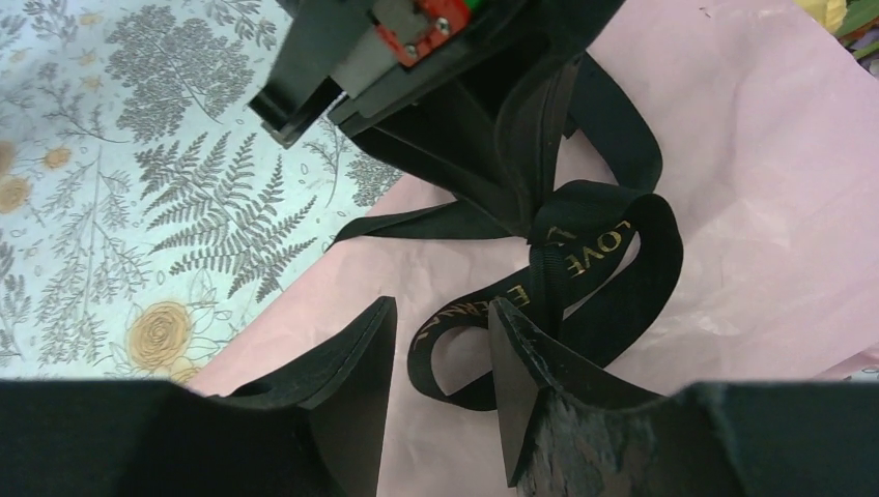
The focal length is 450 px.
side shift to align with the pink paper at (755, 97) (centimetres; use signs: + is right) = +12.7
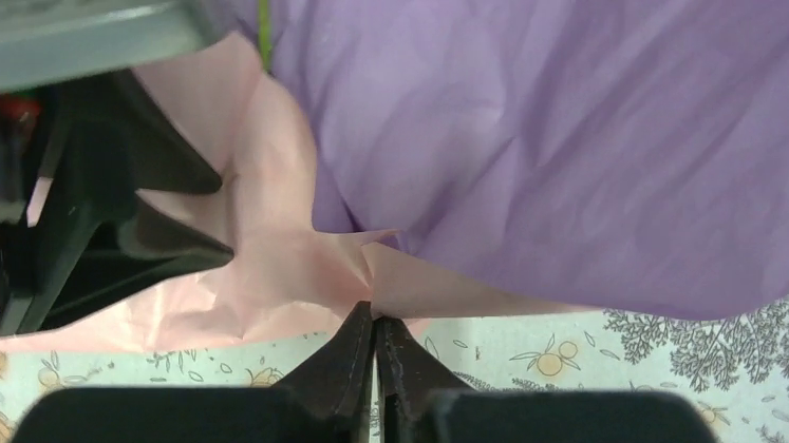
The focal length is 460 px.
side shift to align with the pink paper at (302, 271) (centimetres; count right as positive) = -3.3
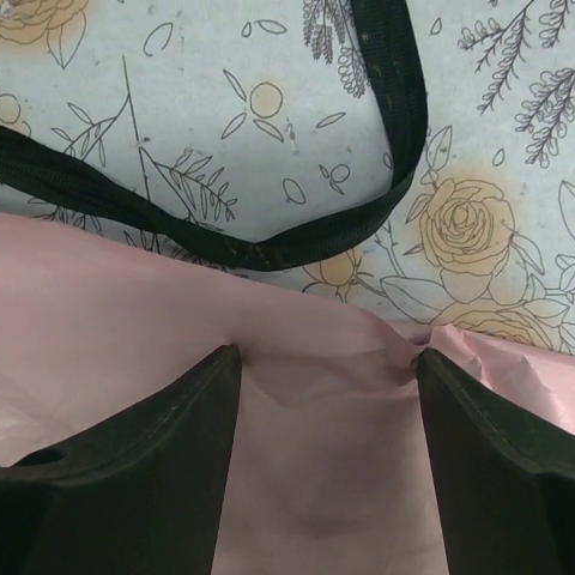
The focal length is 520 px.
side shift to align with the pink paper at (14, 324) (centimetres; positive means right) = -9.1
